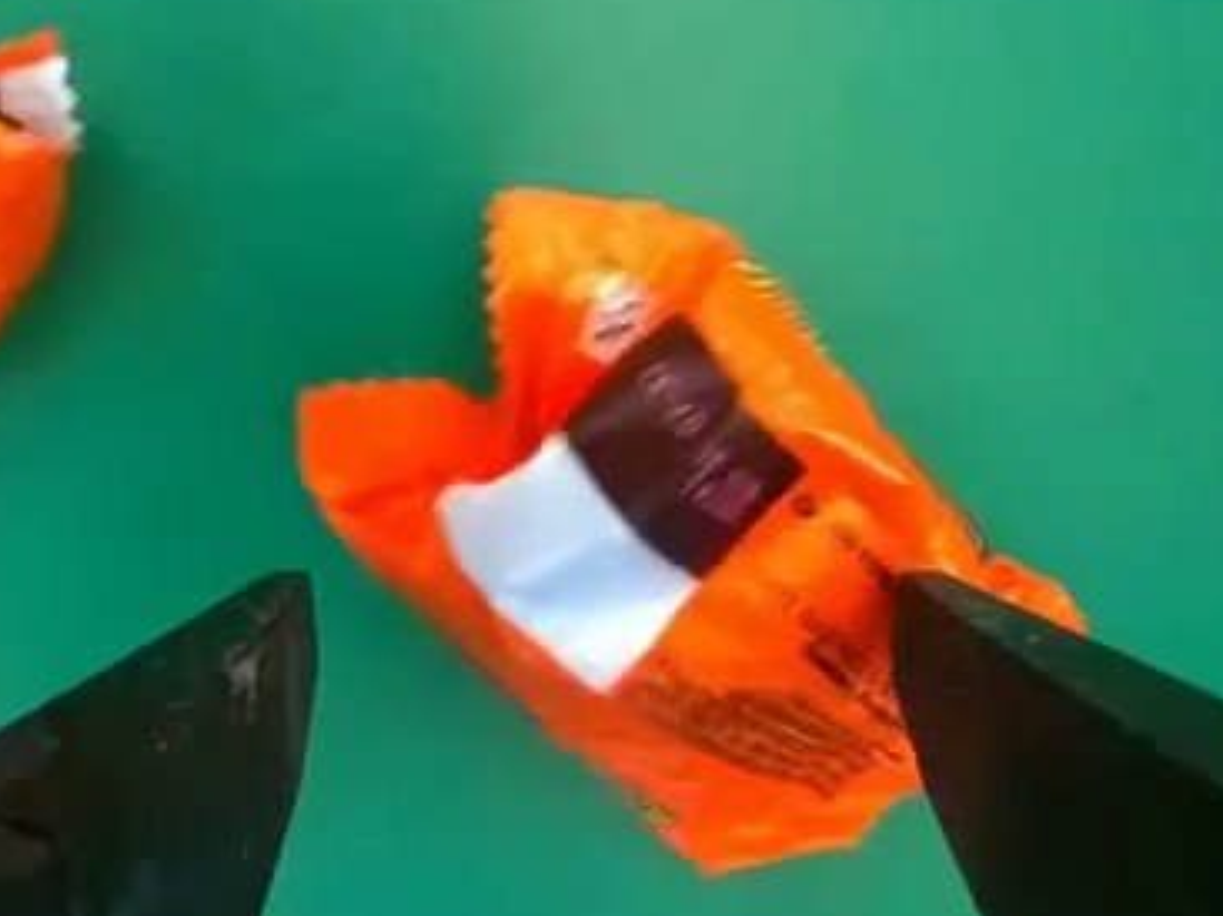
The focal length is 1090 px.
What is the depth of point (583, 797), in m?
0.130
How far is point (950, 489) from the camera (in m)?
0.127
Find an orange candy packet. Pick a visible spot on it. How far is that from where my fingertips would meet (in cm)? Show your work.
Where the fingertips would meet: pixel (616, 625), depth ≈ 10.9 cm
Orange candy packet: pixel (683, 526), depth ≈ 10.3 cm
Forward = object depth − fingertip depth = 10.3 − 10.9 = -0.6 cm
Right of the fingertips ≈ 0.6 cm
Down from the fingertips ≈ -1.0 cm
Straight-line distance = √(forward² + right² + down²) = √((-0.6)² + 0.6² + (-1.0)²) = 1.3 cm
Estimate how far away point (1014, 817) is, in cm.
8.6
